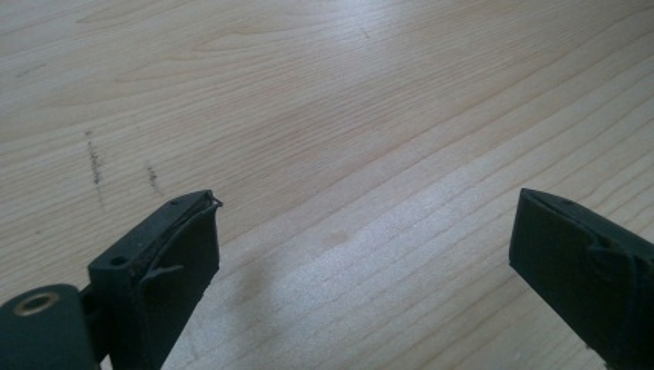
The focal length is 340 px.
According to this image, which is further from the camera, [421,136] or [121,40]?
[121,40]

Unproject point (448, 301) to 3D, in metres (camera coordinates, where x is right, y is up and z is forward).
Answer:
(0.041, -0.039, 0.113)

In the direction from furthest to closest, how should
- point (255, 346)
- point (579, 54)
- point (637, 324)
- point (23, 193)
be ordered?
1. point (579, 54)
2. point (23, 193)
3. point (255, 346)
4. point (637, 324)

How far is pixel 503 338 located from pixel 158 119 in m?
0.162

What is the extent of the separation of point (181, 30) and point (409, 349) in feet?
0.611

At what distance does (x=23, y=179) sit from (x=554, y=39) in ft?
0.835

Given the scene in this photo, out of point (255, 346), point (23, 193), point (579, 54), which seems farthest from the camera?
point (579, 54)

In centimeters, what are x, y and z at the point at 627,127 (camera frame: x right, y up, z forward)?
(12.9, 2.5, 14.3)

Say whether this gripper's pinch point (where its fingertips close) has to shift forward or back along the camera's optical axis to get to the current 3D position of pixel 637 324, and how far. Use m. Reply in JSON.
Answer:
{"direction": "back", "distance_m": 0.053}

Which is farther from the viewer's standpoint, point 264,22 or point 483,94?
point 264,22

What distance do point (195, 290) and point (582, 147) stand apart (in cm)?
15.6

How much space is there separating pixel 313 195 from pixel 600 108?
5.24 inches

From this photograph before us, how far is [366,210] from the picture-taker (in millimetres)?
129

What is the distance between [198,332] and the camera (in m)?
0.111

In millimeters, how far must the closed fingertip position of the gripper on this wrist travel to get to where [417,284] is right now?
35

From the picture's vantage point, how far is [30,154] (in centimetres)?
14.5

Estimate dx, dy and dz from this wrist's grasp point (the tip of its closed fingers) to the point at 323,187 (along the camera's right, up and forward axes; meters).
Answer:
(-0.011, 0.007, 0.021)

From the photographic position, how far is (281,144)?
0.144 metres

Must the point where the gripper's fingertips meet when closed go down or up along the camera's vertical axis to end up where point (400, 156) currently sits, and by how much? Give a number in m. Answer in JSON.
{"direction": "up", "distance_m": 0.019}

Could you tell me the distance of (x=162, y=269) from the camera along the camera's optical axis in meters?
0.063

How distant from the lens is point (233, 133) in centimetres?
14.7

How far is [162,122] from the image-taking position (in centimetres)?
15.1

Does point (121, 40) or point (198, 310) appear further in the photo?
point (121, 40)

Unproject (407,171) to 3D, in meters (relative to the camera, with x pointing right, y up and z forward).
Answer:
(0.033, 0.005, 0.136)

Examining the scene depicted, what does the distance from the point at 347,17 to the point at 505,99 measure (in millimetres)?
91

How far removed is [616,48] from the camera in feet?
0.539

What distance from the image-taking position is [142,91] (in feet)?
0.524
